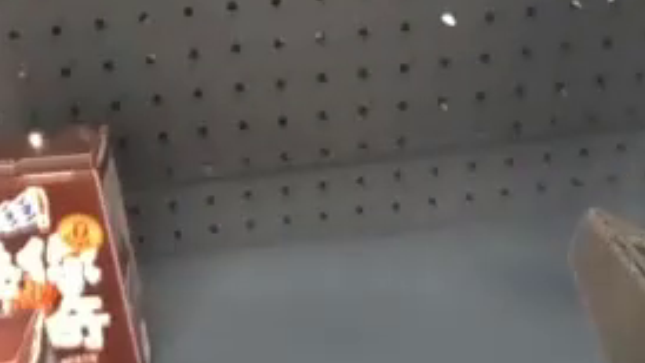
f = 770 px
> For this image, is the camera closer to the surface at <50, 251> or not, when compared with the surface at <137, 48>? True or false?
true
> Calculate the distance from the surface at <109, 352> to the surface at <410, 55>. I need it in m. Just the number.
0.252
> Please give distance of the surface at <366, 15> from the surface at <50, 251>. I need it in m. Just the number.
0.233
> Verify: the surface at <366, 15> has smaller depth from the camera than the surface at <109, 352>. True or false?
false
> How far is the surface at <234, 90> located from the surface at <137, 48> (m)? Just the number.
0.064
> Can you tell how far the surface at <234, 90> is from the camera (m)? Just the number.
0.475
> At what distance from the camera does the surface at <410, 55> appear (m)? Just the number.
0.488
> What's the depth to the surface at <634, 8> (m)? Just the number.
0.504
